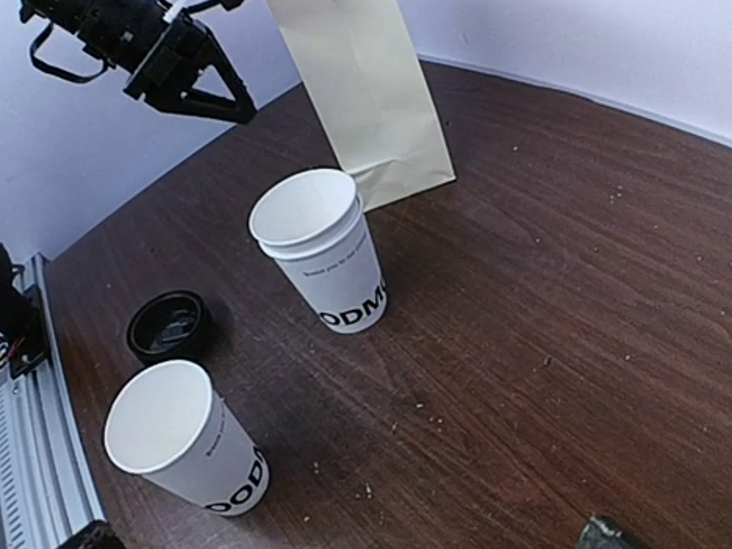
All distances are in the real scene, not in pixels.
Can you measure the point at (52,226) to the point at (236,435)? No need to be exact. 68 cm
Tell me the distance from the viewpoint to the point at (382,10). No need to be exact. 44 cm
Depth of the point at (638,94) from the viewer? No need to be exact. 57 cm
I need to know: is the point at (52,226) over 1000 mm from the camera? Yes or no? No
